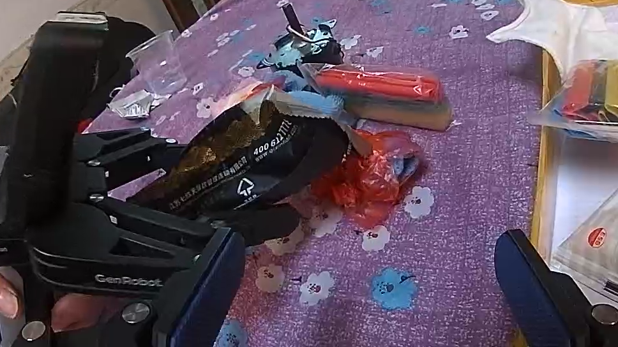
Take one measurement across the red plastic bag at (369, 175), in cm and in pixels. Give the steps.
Actual span ~ 5.8 cm
Opposite edges: (342, 208), (405, 133)
Apparent span = sqrt((405 - 342)**2 + (208 - 133)**2) = 98 px
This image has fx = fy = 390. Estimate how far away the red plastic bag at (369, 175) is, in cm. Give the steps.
Distance = focal length * actual span / apparent span = 390 * 5.8 / 98 = 23.1 cm
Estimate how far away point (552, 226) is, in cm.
16.4
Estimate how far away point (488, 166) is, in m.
0.21
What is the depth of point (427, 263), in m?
0.18
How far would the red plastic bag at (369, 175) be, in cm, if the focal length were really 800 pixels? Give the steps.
Distance = focal length * actual span / apparent span = 800 * 5.8 / 98 = 47.3 cm
